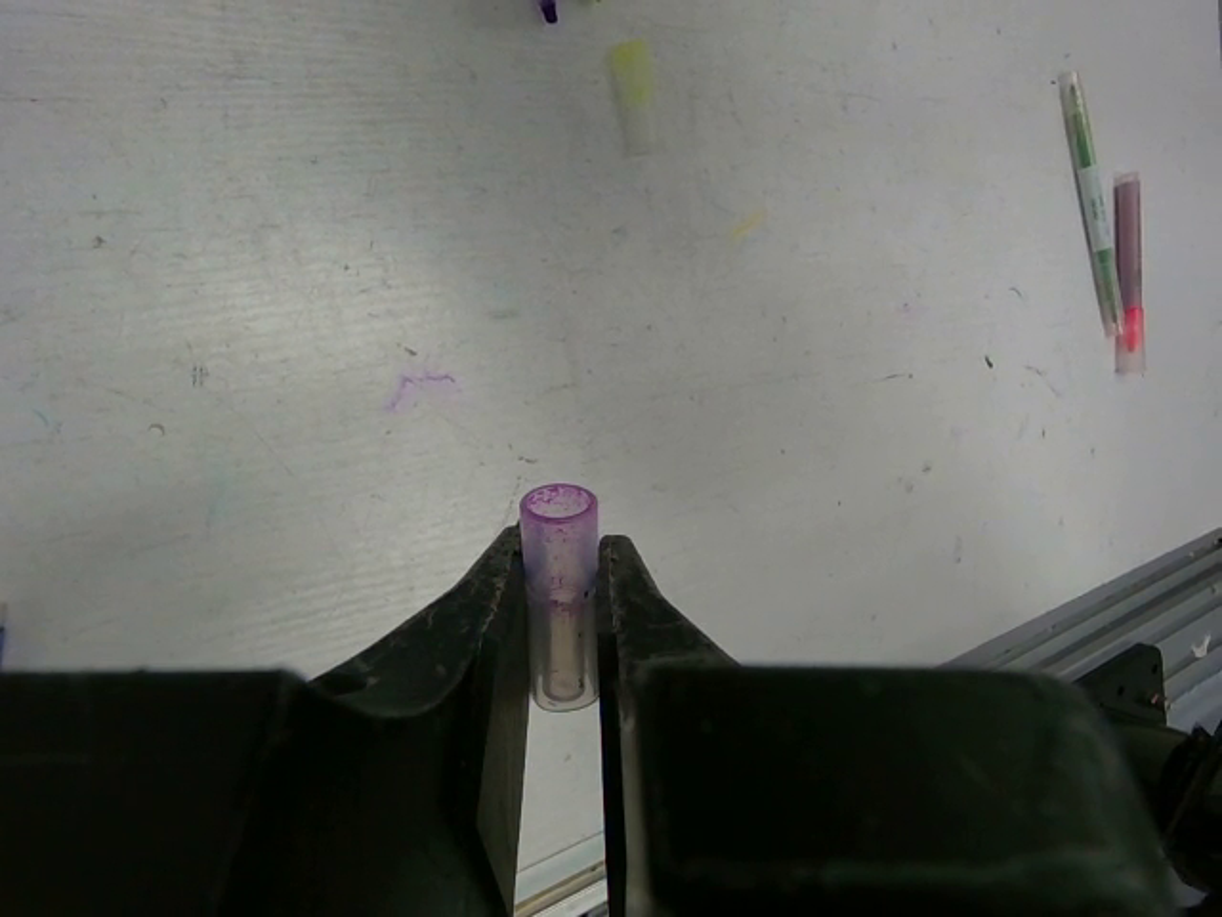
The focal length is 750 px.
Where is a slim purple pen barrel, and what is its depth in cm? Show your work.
Pixel: (558, 511)
Edge pixels: (556, 483), (568, 709)
Apparent span = √((568 - 556)² + (709 - 483)²) = 226 px
True span ≈ 4.1 cm
Depth = focal length × true span / apparent span = 750 × 4.1 / 226 = 13.6 cm
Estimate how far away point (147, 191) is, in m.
0.22
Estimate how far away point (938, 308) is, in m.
0.38
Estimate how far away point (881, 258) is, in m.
0.36
